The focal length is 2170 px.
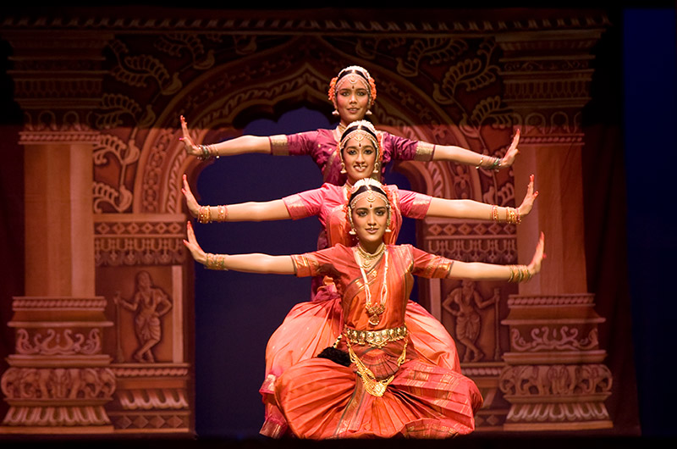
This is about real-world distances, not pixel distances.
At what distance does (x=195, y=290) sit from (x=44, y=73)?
1.55 metres

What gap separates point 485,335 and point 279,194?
1708mm

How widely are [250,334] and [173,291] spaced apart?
927 mm

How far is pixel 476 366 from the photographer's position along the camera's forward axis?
12.0 meters

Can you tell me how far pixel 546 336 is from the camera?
475 inches

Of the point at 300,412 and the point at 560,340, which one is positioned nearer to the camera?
the point at 300,412

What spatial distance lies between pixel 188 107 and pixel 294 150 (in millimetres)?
2039

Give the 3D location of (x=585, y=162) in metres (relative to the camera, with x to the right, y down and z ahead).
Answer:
(1.39, -0.35, 12.21)

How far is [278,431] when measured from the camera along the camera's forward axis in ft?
28.2

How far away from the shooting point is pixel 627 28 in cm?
1252

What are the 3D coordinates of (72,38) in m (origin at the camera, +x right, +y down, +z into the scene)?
(-1.47, -1.03, 12.02)

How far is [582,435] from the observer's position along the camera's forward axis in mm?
11680

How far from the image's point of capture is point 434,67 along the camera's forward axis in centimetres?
1227

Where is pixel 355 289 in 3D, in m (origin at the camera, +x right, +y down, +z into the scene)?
(0.07, 0.26, 8.58)

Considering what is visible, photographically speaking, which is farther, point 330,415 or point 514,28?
point 514,28

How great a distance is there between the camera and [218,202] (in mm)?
12883

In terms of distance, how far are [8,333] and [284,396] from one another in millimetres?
4039

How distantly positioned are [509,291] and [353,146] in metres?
3.11

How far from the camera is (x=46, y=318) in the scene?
12.0 metres

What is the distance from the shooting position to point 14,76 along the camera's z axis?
12.0m
